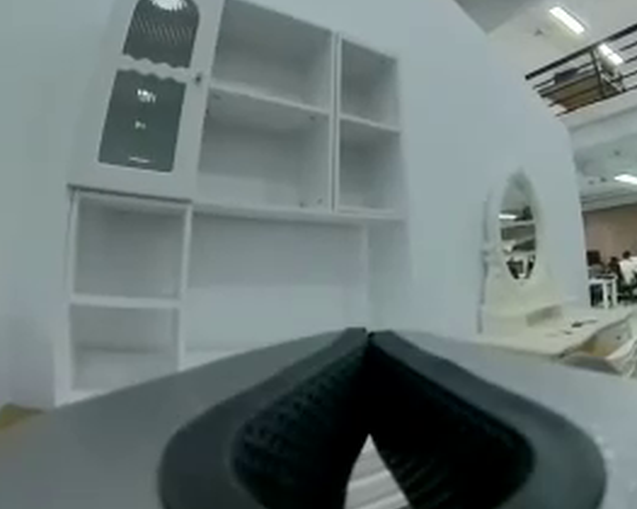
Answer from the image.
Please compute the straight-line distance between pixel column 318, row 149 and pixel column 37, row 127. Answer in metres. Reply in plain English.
The real-world distance between pixel column 318, row 149 and pixel column 37, row 127 is approximately 0.853 metres.
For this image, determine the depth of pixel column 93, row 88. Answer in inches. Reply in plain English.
In this image, the depth of pixel column 93, row 88 is roughly 30.5 inches.
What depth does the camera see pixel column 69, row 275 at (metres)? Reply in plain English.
Seen from the camera, pixel column 69, row 275 lies at a depth of 0.786 metres.
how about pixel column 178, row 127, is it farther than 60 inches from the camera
no
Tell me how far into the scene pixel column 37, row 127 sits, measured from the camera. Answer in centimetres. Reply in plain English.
The camera is separated from pixel column 37, row 127 by 89.3 centimetres.
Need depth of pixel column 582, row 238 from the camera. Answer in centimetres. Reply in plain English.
From where the picture was taken, pixel column 582, row 238 is about 233.2 centimetres away.
